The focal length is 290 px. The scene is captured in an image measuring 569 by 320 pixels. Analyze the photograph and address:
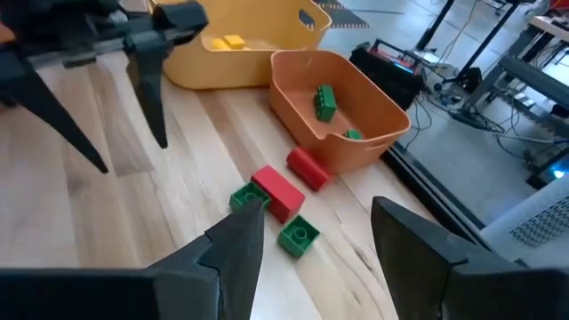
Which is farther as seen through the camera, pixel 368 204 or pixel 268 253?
pixel 368 204

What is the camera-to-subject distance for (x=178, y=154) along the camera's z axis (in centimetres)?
35.6

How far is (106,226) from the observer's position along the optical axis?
273mm

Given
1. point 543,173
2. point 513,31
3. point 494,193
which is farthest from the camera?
point 513,31

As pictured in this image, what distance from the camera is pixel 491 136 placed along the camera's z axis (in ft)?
8.45

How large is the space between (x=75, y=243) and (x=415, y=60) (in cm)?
237.3

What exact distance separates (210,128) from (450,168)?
210.1 cm

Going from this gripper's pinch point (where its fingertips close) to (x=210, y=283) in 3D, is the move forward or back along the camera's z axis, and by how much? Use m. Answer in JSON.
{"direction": "back", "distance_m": 0.050}

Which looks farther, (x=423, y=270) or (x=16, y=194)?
(x=16, y=194)

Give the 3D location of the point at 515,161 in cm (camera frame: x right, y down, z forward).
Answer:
(188.6, 0.0, 238.6)

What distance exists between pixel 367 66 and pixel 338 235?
6.305 ft

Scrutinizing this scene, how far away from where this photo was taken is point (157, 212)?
298mm

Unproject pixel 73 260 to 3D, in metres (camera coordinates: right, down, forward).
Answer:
(-0.188, 0.086, 0.247)

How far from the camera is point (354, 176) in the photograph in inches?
16.36

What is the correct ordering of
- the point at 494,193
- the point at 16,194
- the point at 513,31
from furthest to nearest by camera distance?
the point at 513,31, the point at 494,193, the point at 16,194

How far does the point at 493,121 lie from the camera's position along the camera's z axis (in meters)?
2.76

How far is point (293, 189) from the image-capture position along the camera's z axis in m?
0.33

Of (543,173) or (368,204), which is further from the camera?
(543,173)

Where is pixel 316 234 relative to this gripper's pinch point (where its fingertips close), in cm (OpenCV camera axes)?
(1.7, 5.9, 19.8)

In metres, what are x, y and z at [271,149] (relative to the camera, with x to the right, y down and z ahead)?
(-0.026, -0.016, 0.406)

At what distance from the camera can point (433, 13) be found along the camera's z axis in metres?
3.98

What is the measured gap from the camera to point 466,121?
8.635 feet

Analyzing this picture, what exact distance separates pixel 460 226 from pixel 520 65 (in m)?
2.75

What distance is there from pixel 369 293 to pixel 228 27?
20.30 inches

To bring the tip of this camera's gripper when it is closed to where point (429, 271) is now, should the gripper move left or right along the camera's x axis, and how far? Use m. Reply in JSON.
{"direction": "right", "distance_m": 0.022}

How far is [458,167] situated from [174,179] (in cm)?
223.6

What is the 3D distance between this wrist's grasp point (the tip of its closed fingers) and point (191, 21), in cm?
18.6
